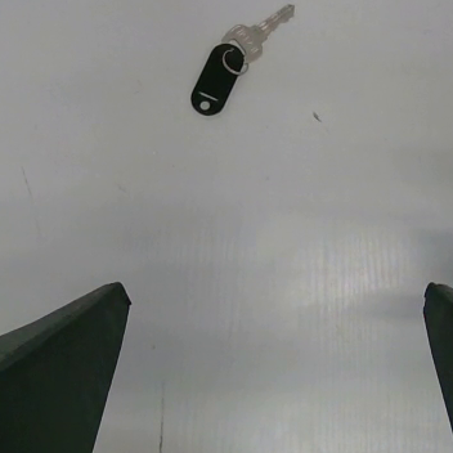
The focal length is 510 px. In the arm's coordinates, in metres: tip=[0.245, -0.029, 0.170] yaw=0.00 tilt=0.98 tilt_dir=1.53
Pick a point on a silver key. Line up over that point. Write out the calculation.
Silver key: pixel (249, 36)
Spot straight below the gripper: (261, 287)
Gap right in the picture: about -0.008 m
Gap up in the picture: about 0.159 m
Picture right, in the arm's axes = (cos(yaw), sin(yaw)) = (cos(0.00), sin(0.00)) = (1.000, 0.000)
Picture up, in the arm's axes = (-sin(yaw), cos(yaw)) = (0.000, 1.000)
Move = gap right * picture right + gap up * picture up = -0.008 * (1.000, 0.000) + 0.159 * (0.000, 1.000) = (-0.008, 0.159) m
New position = tip + move = (0.245, -0.029) + (-0.008, 0.159) = (0.237, 0.130) m
Distance to move = sqrt((-0.008)^2 + 0.159^2) = 0.159 m
Lined up already (within 0.02 m)? 0.159 >= 0.02, so no
